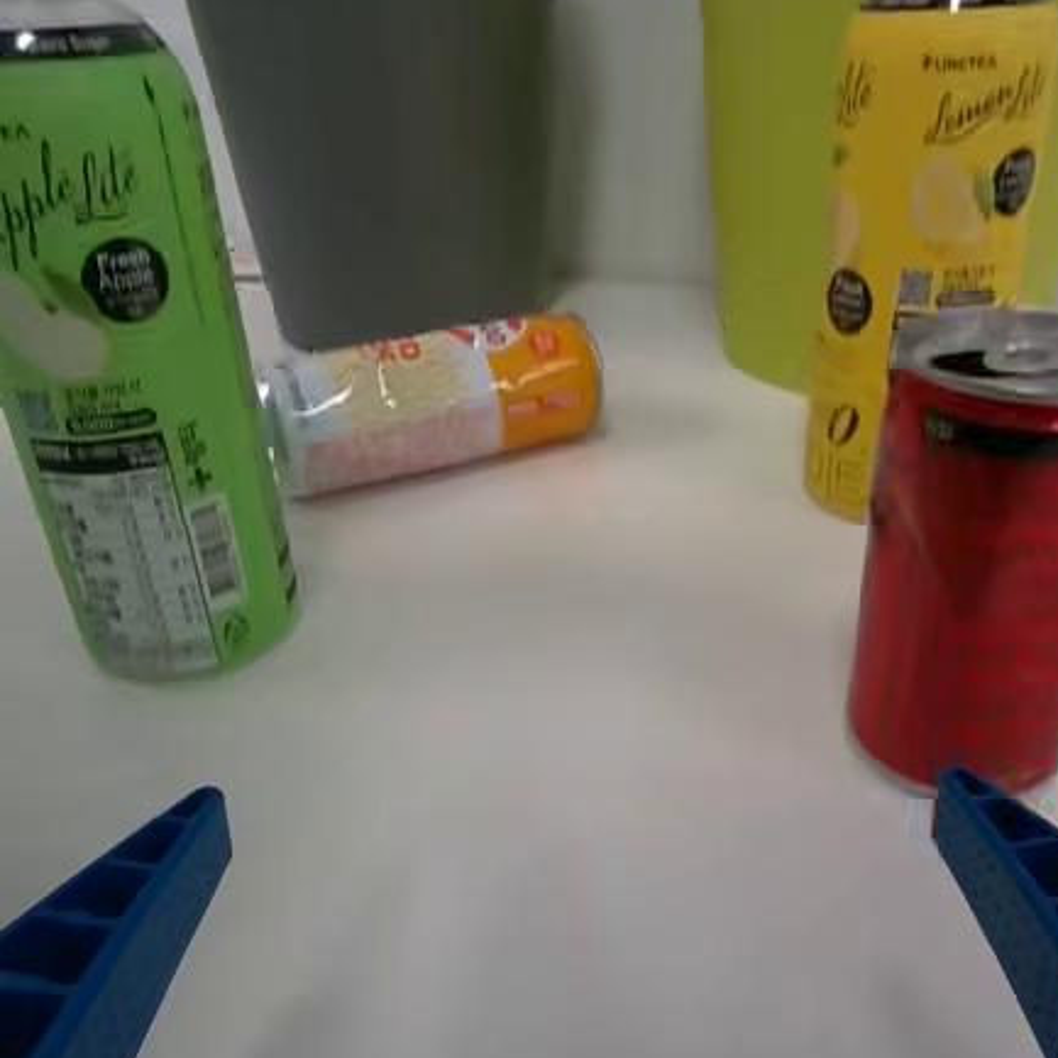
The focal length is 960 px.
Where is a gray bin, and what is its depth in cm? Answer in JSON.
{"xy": [379, 64], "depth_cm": 43.5}
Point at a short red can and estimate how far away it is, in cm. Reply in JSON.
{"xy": [1000, 563], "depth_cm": 18.9}
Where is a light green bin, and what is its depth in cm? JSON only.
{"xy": [785, 64], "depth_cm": 38.1}
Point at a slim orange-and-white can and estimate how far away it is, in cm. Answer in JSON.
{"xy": [438, 399], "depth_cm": 36.5}
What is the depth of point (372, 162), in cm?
46.0
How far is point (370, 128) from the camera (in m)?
0.45
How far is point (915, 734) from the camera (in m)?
0.22
